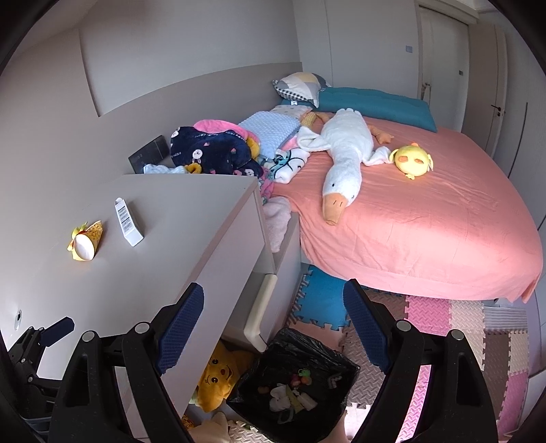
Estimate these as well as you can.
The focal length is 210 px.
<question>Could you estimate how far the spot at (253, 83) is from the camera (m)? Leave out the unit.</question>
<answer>1.164</answer>
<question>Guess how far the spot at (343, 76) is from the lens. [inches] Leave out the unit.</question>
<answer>80.1</answer>
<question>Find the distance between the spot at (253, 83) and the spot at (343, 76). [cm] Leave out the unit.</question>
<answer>166.2</answer>
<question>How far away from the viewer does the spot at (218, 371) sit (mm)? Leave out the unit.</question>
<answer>670</answer>
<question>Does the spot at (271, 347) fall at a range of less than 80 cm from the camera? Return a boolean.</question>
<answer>true</answer>
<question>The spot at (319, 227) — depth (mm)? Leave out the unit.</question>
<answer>774</answer>
